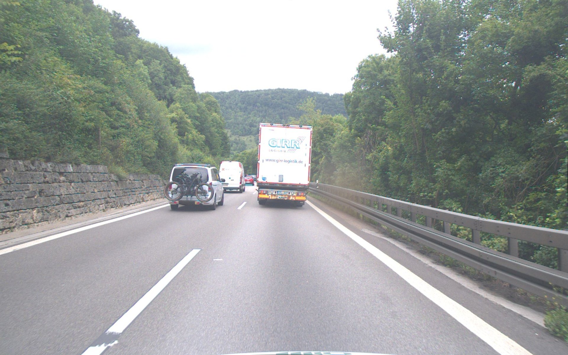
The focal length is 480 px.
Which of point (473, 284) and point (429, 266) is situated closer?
point (473, 284)

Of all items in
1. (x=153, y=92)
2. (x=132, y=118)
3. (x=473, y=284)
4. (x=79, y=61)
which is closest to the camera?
(x=473, y=284)

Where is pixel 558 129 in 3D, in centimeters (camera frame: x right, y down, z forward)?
(859, -136, 1524)

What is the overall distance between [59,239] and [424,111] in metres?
19.9

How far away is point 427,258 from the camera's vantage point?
31.5 feet

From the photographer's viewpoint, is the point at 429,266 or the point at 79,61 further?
the point at 79,61

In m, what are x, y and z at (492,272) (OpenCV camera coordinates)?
(2.95, 1.35, 6.93)

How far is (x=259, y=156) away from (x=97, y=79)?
8.46m

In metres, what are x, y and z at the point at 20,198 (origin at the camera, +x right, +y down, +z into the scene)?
(-6.81, 0.57, 12.12)

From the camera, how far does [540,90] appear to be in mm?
19396

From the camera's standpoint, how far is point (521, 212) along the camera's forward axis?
15.9 meters

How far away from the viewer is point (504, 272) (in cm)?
652

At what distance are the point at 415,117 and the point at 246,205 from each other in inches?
380

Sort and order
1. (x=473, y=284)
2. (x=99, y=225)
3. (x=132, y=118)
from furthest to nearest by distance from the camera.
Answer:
1. (x=132, y=118)
2. (x=99, y=225)
3. (x=473, y=284)

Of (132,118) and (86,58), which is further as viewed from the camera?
(132,118)

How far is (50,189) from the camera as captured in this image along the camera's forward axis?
45.7 ft

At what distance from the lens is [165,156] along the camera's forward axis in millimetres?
30031

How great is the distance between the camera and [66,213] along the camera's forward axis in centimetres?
1442

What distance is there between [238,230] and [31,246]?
5.35 metres

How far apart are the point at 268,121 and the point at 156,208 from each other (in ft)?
20.6

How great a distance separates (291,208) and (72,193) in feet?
35.0

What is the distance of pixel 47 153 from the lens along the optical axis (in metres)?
14.4

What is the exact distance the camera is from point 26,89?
43.3 feet
